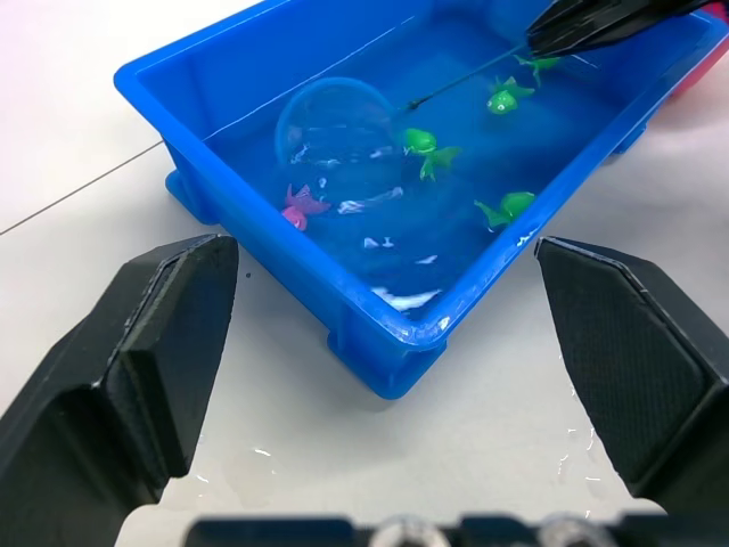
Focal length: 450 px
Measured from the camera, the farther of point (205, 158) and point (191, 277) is point (205, 158).
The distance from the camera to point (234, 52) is 235 mm.
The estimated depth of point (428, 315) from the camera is 155 mm.
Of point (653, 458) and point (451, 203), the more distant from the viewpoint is point (451, 203).
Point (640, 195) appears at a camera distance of 287 mm.
